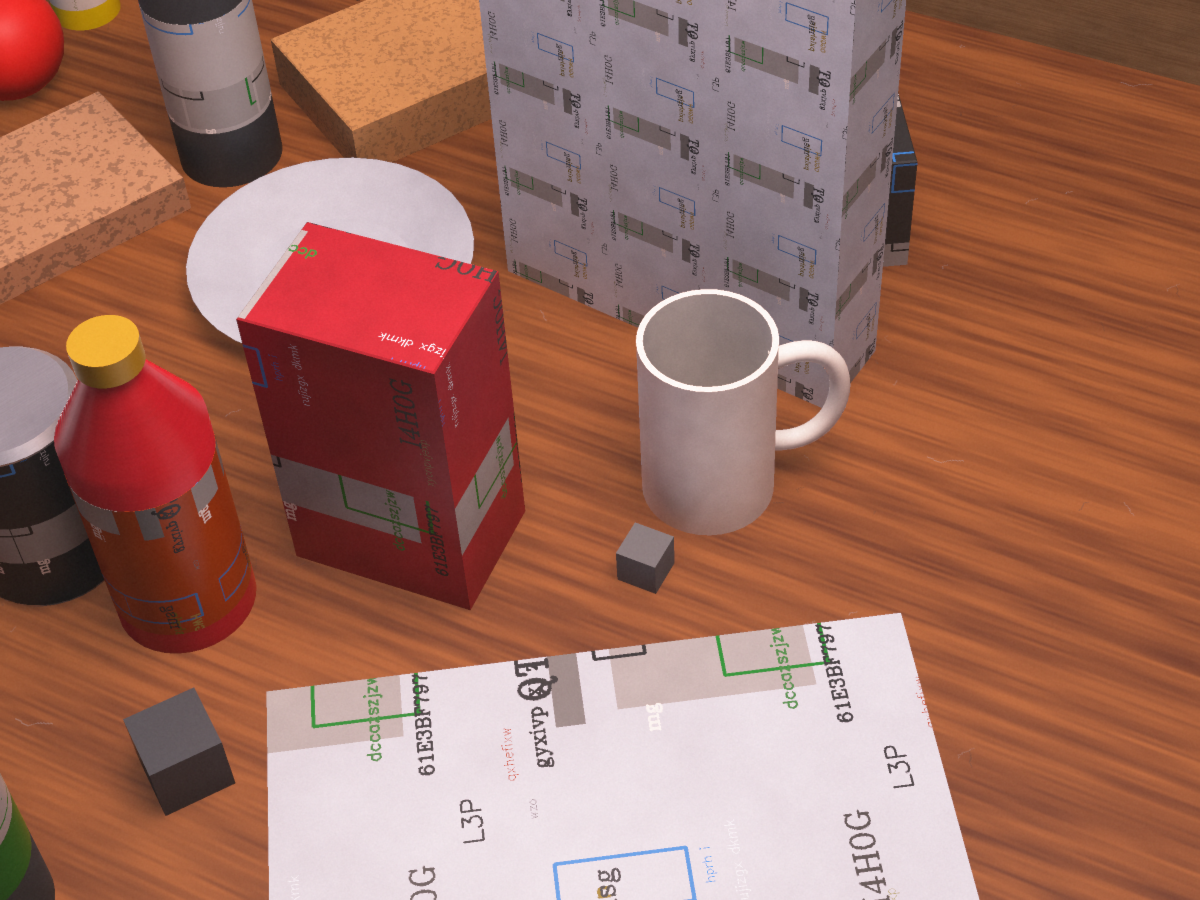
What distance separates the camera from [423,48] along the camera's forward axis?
117.5 centimetres

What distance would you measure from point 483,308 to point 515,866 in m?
0.24

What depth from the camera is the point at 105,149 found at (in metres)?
1.14

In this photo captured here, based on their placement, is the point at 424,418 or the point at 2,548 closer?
the point at 424,418

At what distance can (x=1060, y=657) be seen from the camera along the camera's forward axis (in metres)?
0.92

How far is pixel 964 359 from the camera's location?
3.414ft

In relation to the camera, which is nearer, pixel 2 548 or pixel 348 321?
pixel 348 321

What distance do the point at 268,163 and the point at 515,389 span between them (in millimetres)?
232

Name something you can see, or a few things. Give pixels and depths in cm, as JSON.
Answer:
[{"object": "box", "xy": [388, 410], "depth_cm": 85.4}, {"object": "block", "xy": [179, 751], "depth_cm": 86.3}]

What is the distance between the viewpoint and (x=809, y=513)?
97.7 centimetres

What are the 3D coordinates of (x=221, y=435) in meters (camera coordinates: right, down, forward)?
(-0.195, -0.007, 1.028)

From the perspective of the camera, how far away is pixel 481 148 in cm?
116.8

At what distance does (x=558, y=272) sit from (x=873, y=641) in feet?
0.91

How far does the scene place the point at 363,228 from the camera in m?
1.12

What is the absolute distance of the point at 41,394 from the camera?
0.90 m

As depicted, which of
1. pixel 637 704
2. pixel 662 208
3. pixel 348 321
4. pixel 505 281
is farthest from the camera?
pixel 505 281

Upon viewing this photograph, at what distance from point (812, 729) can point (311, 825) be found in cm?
22.6

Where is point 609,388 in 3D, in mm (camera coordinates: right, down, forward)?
(5, -32, 1038)
